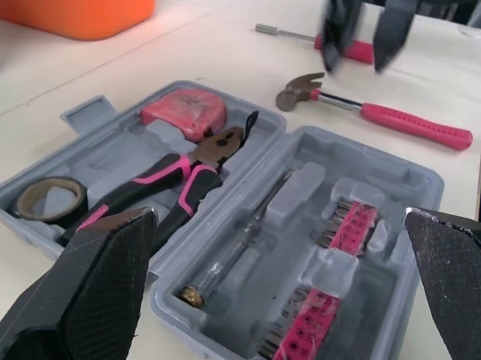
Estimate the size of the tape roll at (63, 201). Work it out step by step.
Actual span ≈ 4.4 cm
Opposite edges: (20, 192), (87, 206)
Apparent span = √((87 - 20)² + (206 - 192)²) = 68 px
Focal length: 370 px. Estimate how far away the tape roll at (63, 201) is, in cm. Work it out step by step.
Depth = focal length × actual span / apparent span = 370 × 4.4 / 68 = 23.9 cm
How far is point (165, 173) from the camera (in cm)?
25.1
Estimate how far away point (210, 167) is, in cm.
25.8
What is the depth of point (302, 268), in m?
0.209
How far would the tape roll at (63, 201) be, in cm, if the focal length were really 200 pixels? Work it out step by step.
Depth = focal length × actual span / apparent span = 200 × 4.4 / 68 = 12.9 cm
